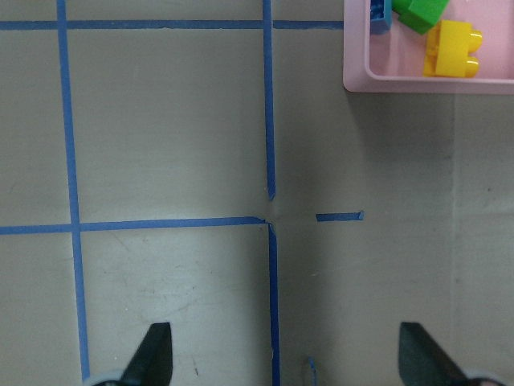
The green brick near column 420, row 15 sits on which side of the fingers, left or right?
right
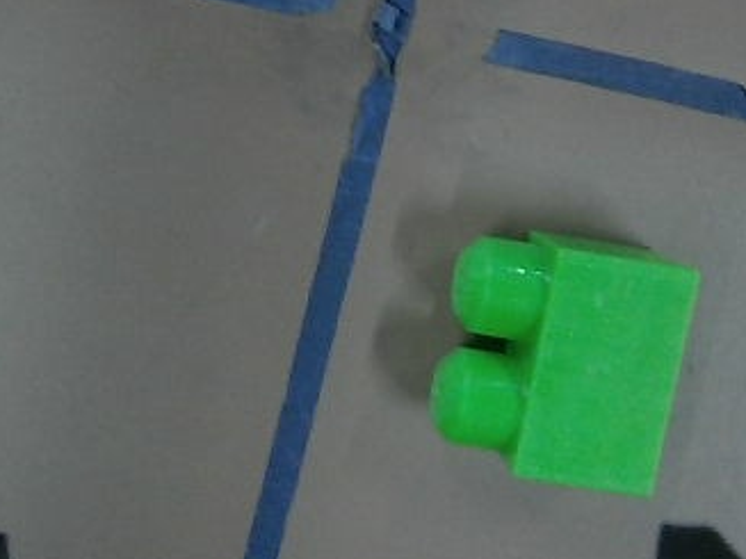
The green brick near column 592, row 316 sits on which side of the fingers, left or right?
right
